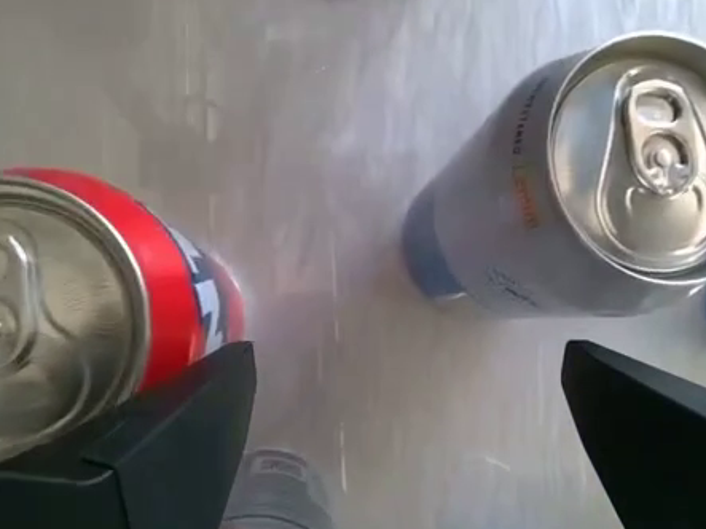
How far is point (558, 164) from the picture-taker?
0.10 meters

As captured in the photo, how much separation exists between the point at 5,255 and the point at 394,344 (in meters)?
0.15

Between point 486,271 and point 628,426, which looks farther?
point 486,271

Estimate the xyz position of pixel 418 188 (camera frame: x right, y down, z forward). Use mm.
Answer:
(29, -33, 227)

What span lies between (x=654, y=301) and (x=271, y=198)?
153mm

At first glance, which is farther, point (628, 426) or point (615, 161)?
point (615, 161)

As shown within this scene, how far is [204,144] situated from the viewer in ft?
0.72

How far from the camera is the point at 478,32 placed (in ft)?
0.78

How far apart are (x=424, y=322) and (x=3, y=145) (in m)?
0.19

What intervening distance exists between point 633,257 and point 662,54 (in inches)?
1.76

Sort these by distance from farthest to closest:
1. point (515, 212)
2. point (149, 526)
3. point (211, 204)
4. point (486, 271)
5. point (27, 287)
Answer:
point (211, 204)
point (486, 271)
point (515, 212)
point (27, 287)
point (149, 526)

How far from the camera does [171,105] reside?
22.0cm

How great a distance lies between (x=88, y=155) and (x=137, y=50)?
0.05 metres

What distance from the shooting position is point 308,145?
0.735 feet

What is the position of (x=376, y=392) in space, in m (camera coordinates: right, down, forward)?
(0.010, 0.054, 0.214)

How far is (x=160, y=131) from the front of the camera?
0.716ft

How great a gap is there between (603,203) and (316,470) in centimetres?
15.6

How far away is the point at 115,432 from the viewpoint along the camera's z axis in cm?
6.6

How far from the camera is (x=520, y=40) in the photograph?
240mm

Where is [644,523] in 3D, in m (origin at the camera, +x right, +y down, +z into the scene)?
(0.046, 0.041, 0.079)

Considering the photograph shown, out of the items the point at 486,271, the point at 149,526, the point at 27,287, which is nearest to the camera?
the point at 149,526

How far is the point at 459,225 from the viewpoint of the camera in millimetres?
140

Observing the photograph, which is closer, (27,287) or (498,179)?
(27,287)
